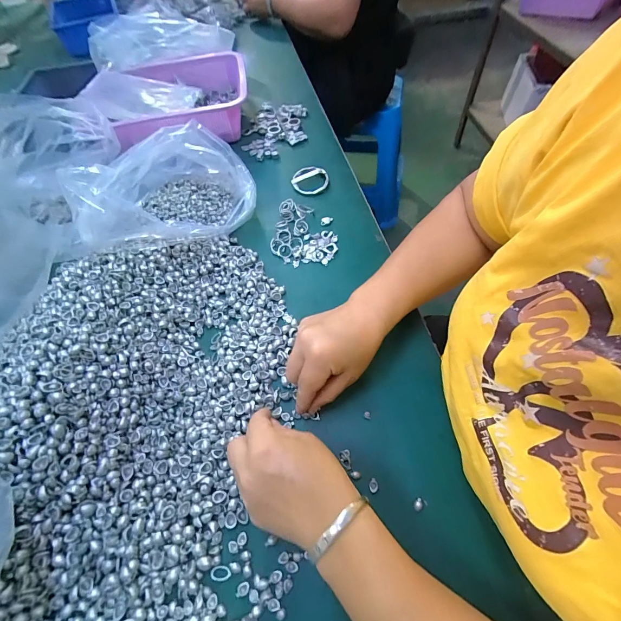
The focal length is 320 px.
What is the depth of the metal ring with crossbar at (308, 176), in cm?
52.8
